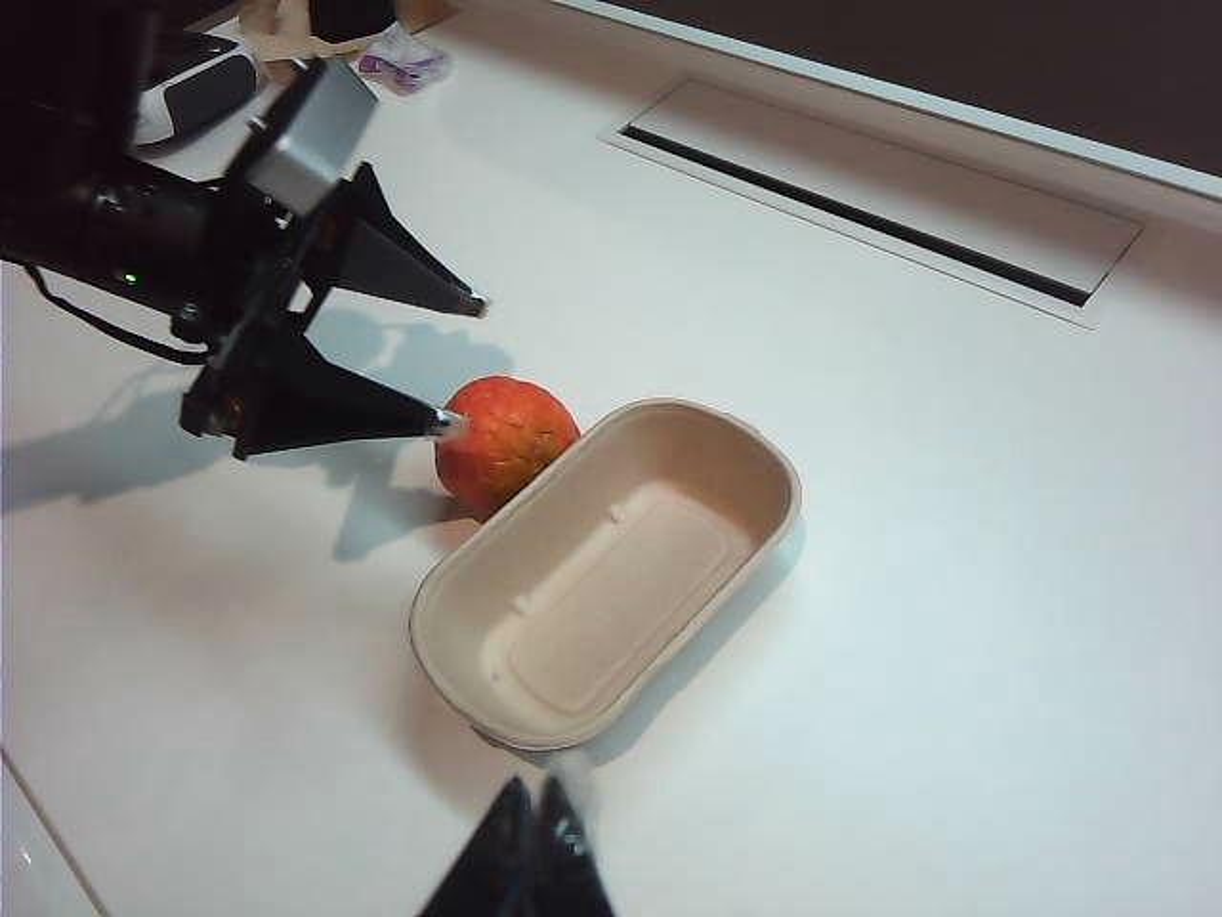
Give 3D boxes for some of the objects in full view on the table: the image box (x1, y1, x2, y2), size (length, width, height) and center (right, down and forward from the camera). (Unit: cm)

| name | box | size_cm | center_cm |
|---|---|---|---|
| beige tray | [409, 399, 800, 749] | [18.7, 10.3, 4.7] | [0.1, 5.5, 41.5] |

